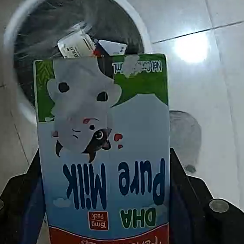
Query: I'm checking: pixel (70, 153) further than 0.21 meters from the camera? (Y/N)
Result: N
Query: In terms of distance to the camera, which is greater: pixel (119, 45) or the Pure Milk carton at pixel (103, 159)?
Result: Pixel (119, 45)
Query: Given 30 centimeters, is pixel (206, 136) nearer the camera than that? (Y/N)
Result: N
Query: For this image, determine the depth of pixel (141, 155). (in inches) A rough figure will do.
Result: 4 inches
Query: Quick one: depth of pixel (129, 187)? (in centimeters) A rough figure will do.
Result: 10 centimeters
